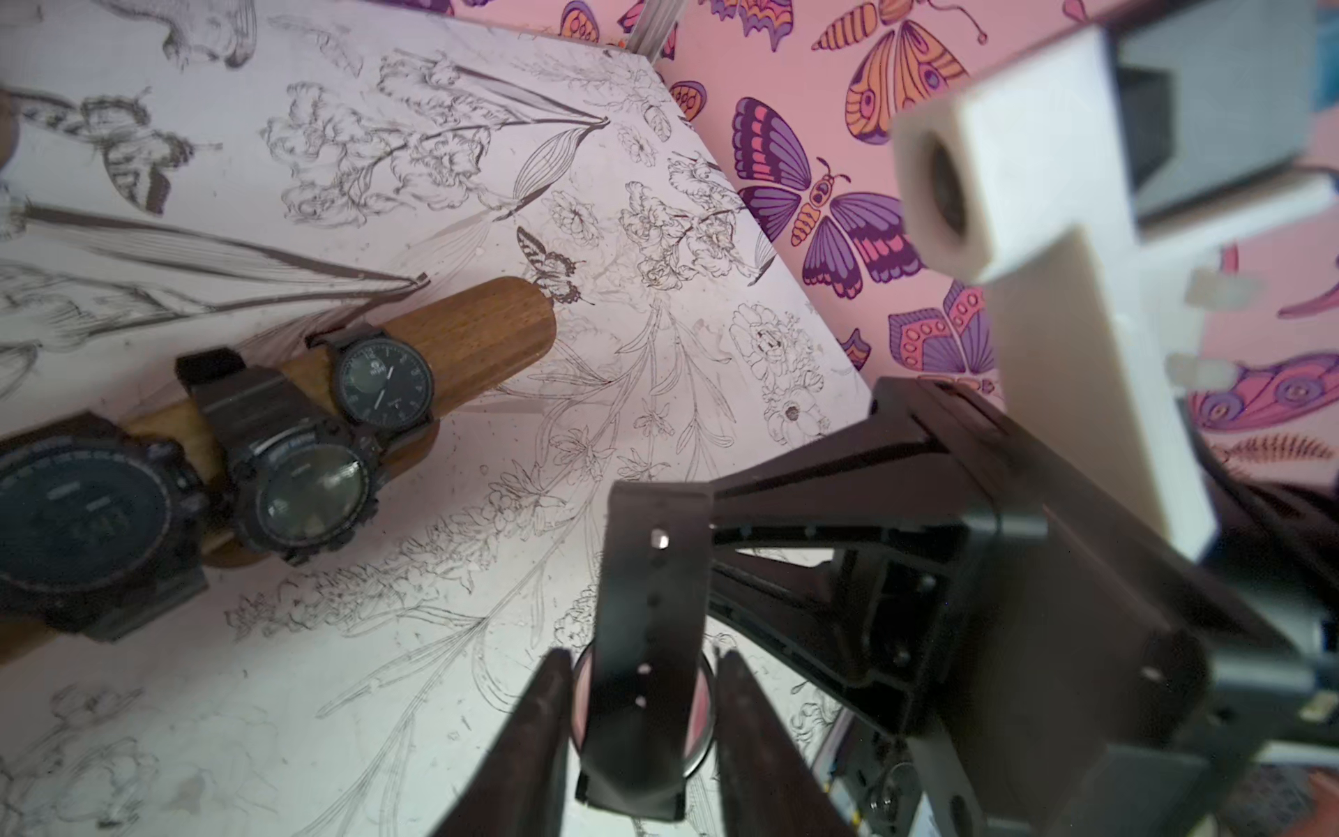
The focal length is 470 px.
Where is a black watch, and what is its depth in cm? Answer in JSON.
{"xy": [104, 501], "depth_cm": 14.2}
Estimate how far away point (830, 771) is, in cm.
35.0
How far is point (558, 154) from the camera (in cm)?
48.2
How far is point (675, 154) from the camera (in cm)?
60.4
